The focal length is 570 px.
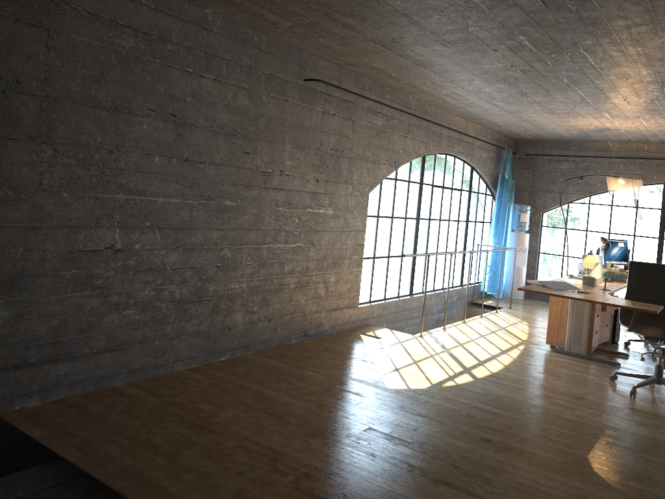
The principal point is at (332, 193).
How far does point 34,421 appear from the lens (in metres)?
2.98

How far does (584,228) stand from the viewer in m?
23.3

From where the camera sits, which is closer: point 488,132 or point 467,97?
point 467,97

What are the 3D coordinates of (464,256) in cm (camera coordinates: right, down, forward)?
(187, 90, 816)

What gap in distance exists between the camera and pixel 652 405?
4239mm

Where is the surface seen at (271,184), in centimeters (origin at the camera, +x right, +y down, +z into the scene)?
(-49, -7, 465)

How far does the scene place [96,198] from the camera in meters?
3.40

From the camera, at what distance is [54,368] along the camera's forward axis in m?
3.27

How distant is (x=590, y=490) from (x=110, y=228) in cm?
297

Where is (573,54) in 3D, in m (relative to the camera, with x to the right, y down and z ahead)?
(1.77, -1.02, 4.22)

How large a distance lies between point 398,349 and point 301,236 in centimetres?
135

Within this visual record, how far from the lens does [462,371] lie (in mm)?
4649

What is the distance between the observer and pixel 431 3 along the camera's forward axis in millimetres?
3432

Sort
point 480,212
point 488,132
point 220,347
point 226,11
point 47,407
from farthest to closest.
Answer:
point 480,212
point 488,132
point 220,347
point 226,11
point 47,407

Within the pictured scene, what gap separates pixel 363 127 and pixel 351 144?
11.0 inches

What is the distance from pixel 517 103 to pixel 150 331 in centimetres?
449

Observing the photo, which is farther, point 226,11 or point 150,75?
point 226,11

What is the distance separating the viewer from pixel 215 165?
4.14m

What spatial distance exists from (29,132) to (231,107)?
1.49 metres

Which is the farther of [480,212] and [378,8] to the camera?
[480,212]

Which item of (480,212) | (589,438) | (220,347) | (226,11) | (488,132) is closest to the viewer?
(589,438)

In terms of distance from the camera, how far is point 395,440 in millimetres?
3173

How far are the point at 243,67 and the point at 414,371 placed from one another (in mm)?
2691
